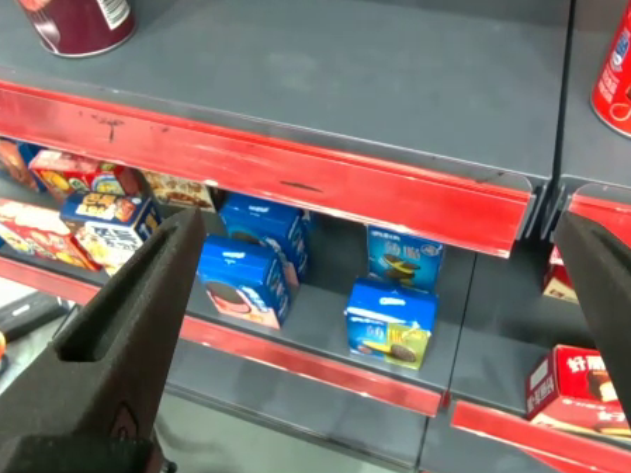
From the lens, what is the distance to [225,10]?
1.149 ft

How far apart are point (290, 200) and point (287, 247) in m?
0.32

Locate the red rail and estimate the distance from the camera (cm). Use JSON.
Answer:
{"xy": [323, 169], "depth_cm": 26.8}

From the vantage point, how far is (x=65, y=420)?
2.64 inches

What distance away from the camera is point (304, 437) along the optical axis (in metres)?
1.03

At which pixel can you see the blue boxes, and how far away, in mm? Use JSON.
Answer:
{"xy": [387, 323], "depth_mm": 504}

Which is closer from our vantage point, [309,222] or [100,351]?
[100,351]

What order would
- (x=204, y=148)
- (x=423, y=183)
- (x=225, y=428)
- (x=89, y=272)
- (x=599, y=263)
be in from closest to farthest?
(x=599, y=263)
(x=423, y=183)
(x=204, y=148)
(x=89, y=272)
(x=225, y=428)

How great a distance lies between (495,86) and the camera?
0.28 m

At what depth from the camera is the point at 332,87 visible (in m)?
0.29

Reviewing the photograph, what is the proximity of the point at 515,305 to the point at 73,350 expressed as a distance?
641 millimetres

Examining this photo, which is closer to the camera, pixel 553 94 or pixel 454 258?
pixel 553 94

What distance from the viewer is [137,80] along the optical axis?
12.25 inches

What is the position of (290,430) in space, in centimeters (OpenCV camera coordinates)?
(-5.5, 43.7, 103.7)

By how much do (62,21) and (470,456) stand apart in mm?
971

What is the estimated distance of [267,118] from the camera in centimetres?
27.7

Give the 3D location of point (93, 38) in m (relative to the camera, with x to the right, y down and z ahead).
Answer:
(-0.151, -0.136, 0.325)

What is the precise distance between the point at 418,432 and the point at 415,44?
870 mm

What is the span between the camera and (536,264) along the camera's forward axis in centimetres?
65.9
